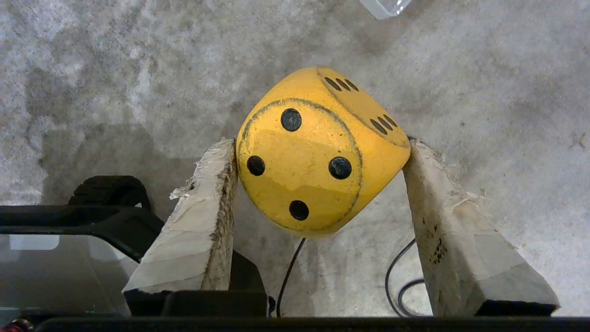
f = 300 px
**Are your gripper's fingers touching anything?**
Yes, a large die.

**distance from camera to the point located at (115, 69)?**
20 inches

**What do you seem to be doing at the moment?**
I seem to be gripping a big yellow die, perhaps to pick it up or move it.

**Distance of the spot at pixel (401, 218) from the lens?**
21 inches

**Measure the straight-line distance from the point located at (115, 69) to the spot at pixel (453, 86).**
22 inches

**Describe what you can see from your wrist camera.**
A large yellow die with black dots is between two worn, pale gripper fingers. Below is a stained grey concrete floor with a black cable on it. Part of a black and grey object with what looks like a wheel is at the left, and the edge of something clear shows at the top.

